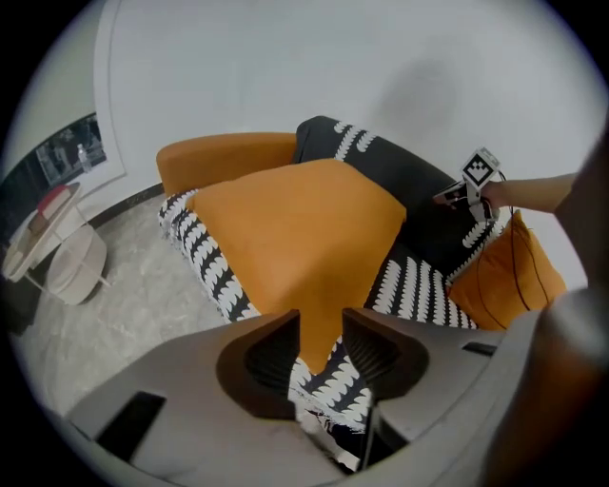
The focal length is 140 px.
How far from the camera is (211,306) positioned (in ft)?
1.627

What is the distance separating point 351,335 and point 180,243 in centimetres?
47.5

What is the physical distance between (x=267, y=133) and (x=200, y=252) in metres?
0.507

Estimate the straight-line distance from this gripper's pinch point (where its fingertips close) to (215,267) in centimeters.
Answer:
26.0

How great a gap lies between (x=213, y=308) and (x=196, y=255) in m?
0.350

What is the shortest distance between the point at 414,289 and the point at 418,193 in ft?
1.022

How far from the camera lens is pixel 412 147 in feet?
1.294

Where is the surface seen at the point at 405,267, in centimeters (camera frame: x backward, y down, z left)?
(-42.0, 9.0, -31.7)

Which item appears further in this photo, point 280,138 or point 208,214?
point 280,138

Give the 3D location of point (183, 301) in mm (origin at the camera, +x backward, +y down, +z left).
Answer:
(-462, 256, 539)

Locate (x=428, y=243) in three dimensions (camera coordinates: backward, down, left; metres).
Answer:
(-0.424, 0.011, -0.420)

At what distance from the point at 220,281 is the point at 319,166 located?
35.8cm

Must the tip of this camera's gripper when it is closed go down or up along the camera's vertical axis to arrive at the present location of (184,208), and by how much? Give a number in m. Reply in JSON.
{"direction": "up", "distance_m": 0.148}

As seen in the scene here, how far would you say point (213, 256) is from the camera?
27.9cm

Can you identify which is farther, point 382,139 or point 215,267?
point 382,139

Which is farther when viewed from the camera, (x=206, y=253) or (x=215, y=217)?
(x=206, y=253)

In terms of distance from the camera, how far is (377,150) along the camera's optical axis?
434 mm

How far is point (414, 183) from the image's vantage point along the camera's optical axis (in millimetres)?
397

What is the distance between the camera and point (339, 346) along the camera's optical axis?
0.210 metres

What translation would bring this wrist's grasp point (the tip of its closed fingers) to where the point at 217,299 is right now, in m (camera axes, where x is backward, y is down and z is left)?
(-0.138, 0.065, 0.195)

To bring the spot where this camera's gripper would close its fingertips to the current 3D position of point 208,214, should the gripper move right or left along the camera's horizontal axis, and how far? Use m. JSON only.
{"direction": "left", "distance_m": 0.203}

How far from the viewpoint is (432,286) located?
38.9 cm

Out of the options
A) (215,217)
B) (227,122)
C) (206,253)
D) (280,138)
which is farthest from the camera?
(227,122)

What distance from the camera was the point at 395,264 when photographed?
419 mm

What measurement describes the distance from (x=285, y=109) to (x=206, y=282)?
0.891m

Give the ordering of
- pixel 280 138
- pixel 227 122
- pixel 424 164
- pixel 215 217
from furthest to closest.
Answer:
pixel 227 122, pixel 280 138, pixel 424 164, pixel 215 217

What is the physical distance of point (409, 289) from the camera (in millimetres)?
359
